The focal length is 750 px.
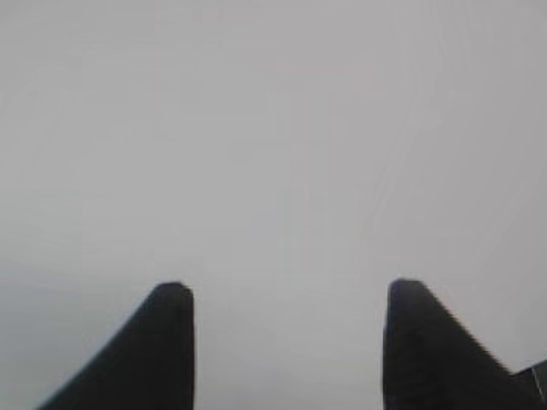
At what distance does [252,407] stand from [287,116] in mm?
128

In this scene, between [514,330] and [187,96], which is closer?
[187,96]

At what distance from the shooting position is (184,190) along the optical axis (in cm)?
32.8

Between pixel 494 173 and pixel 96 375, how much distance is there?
0.992 feet

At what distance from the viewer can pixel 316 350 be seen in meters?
0.336

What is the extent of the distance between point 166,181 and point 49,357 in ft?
0.280

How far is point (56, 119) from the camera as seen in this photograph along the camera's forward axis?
0.319 m

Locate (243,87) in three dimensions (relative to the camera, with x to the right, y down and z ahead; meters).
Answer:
(-0.014, -0.054, 0.339)

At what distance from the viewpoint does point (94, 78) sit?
32.4 cm

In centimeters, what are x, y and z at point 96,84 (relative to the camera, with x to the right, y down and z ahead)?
(-7.7, -5.3, 32.4)

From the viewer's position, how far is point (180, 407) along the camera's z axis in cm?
10.8

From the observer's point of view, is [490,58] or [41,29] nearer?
[41,29]

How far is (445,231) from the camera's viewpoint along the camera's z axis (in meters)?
0.354

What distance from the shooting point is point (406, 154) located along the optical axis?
1.159ft

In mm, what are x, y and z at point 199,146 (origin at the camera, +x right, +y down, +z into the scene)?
(-33, -26, 332)

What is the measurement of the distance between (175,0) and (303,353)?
0.168 meters

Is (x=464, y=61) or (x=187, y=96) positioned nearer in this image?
(x=187, y=96)

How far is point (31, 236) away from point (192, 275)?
2.71 inches

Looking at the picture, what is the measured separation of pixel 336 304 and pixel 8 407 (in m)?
0.141

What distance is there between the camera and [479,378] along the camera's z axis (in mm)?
89

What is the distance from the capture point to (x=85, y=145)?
0.321m
